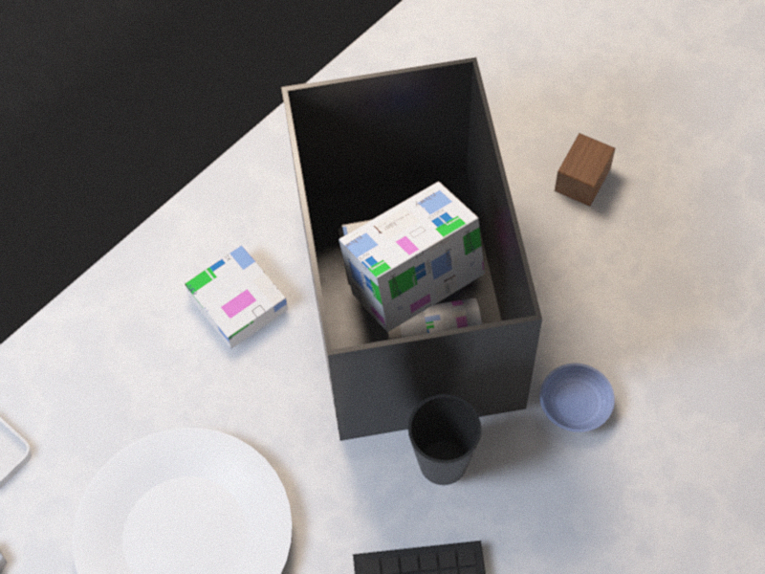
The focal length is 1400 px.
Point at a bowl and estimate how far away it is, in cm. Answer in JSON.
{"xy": [577, 397], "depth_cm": 148.1}
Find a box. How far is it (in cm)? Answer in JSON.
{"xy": [413, 255], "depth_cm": 132.4}
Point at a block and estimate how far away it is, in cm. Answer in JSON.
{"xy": [584, 169], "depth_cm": 156.1}
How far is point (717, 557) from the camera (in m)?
1.40
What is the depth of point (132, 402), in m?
1.50
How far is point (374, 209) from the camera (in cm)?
159.3
